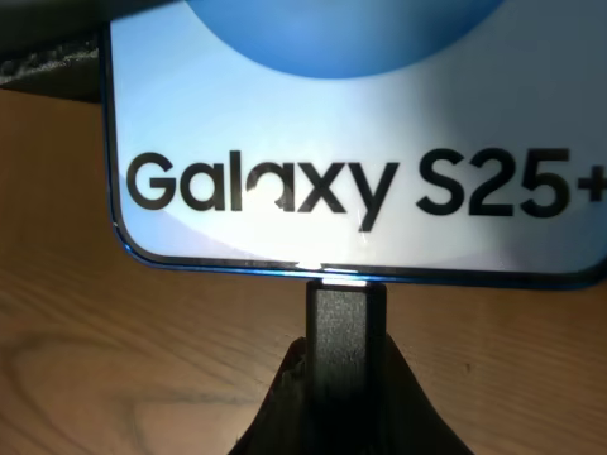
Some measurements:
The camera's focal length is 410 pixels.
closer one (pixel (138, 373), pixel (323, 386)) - pixel (323, 386)
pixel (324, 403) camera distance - 6.6 cm
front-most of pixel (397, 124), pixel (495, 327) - pixel (397, 124)
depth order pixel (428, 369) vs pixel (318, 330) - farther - pixel (428, 369)
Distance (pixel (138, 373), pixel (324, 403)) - 27.7 cm
